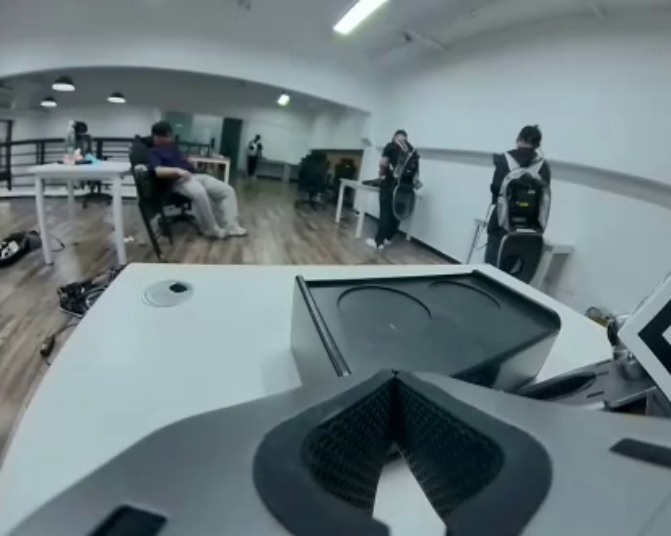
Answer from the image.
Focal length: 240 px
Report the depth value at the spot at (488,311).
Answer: roughly 0.22 m
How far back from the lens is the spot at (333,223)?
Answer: roughly 3.81 m
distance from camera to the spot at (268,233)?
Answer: roughly 2.95 m
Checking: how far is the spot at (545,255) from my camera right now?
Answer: roughly 1.40 m
